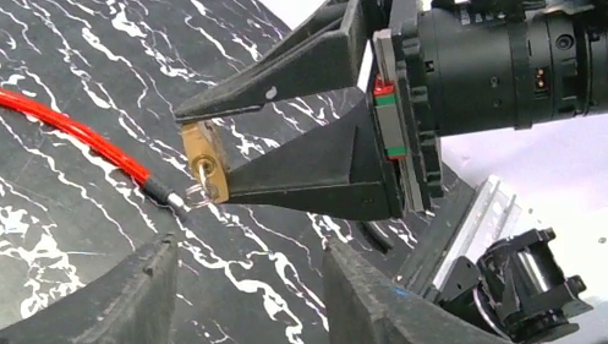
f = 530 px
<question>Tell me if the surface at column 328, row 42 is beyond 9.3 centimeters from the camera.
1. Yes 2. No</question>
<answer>1. Yes</answer>
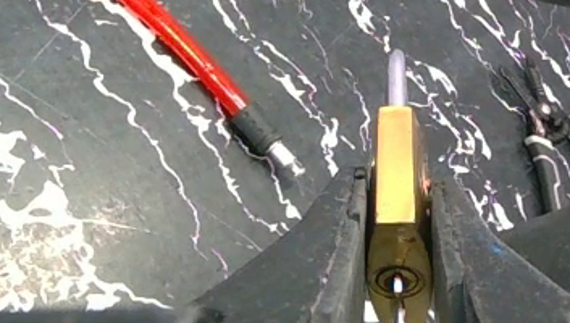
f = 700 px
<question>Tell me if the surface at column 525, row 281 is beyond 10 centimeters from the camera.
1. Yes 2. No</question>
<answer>2. No</answer>
